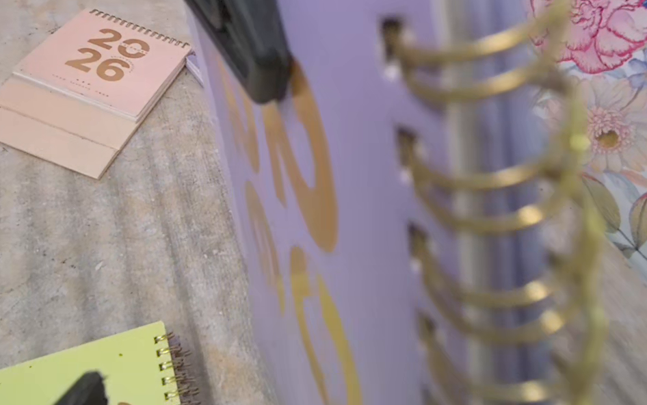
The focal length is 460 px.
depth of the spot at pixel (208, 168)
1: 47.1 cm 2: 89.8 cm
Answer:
1
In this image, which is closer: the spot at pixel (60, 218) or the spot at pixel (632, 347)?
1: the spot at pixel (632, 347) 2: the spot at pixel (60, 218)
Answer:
2
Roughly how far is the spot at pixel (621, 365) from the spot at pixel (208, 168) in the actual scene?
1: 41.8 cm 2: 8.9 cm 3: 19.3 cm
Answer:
1
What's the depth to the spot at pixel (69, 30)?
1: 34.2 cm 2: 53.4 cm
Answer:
2
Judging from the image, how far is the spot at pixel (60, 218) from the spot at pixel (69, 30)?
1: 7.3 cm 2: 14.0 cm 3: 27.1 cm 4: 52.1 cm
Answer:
3
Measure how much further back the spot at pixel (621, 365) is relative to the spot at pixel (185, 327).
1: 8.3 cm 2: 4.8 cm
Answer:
1
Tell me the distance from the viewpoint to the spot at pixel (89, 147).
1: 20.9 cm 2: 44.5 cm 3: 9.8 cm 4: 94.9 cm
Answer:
2
